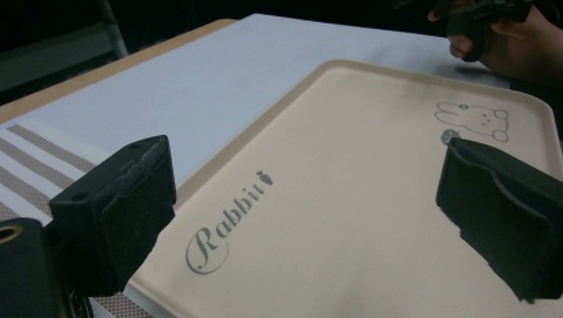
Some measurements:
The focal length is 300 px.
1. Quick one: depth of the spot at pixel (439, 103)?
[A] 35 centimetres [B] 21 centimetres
[A] 35 centimetres
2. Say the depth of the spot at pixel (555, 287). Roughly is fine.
6 centimetres
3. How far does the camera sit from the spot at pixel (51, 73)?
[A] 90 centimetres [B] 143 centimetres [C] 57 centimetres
[B] 143 centimetres
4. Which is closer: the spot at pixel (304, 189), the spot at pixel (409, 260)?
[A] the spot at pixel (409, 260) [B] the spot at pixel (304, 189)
[A] the spot at pixel (409, 260)
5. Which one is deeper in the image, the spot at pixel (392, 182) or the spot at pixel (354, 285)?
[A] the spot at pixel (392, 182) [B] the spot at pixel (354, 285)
[A] the spot at pixel (392, 182)
